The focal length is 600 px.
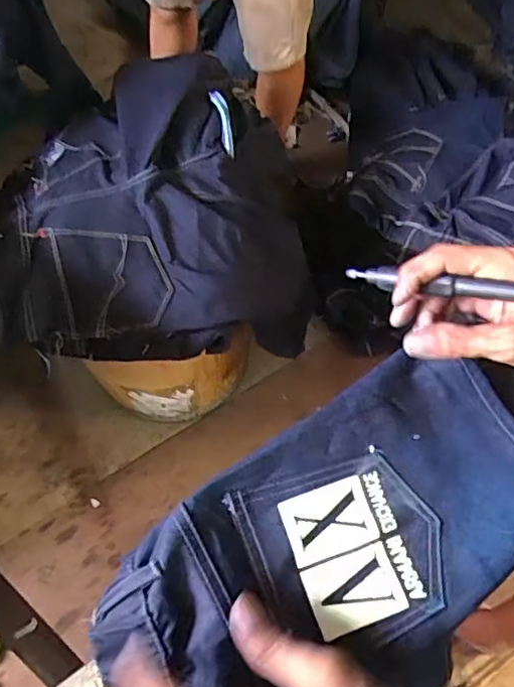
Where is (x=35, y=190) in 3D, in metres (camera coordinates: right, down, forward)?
(-0.332, -0.228, 0.905)

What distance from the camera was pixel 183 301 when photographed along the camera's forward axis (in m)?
0.871

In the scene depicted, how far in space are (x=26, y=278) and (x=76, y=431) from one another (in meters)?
0.615

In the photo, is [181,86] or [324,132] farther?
[324,132]

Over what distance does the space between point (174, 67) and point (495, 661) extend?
4.101 feet

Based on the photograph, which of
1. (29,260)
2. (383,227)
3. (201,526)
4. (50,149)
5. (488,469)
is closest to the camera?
(201,526)

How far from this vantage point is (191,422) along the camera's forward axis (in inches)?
55.56

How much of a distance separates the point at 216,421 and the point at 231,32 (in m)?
1.022

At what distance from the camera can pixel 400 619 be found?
0.380 metres

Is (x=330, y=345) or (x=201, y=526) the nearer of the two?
(x=201, y=526)

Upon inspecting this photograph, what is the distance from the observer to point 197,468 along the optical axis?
4.581 feet

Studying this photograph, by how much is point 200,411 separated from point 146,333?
531mm

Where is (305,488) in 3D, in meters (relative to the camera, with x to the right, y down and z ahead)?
(0.032, 0.094, 0.392)

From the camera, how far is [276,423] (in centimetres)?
151.1

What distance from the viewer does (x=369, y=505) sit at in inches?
15.75

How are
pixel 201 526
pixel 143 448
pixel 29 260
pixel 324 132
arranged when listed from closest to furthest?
pixel 201 526, pixel 29 260, pixel 143 448, pixel 324 132

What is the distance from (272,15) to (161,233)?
20.85 inches

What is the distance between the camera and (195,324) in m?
0.867

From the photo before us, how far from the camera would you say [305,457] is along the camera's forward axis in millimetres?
401

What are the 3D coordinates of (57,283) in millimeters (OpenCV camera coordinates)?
(-282, -85, 853)

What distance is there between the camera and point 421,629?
37.8cm

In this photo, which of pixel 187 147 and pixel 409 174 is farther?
pixel 409 174

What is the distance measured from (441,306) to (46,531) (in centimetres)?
111.5
